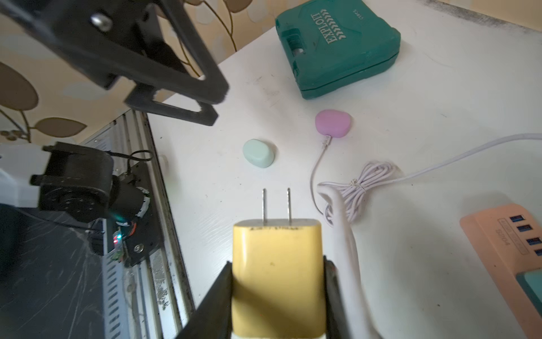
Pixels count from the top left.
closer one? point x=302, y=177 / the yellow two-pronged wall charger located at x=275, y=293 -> The yellow two-pronged wall charger located at x=275, y=293.
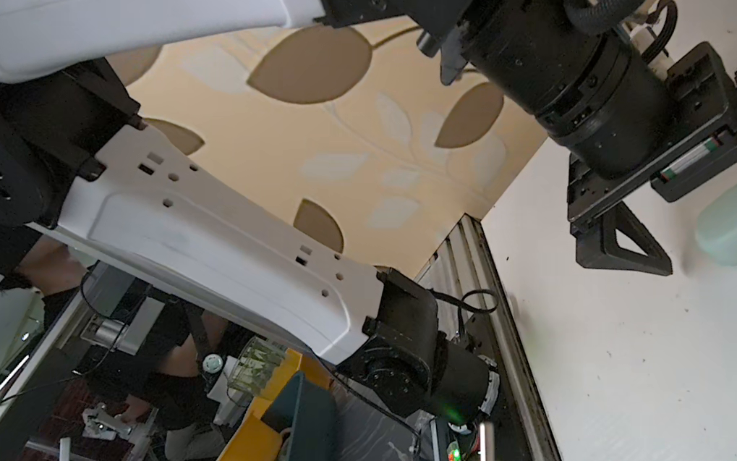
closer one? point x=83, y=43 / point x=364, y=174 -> Point x=83, y=43.
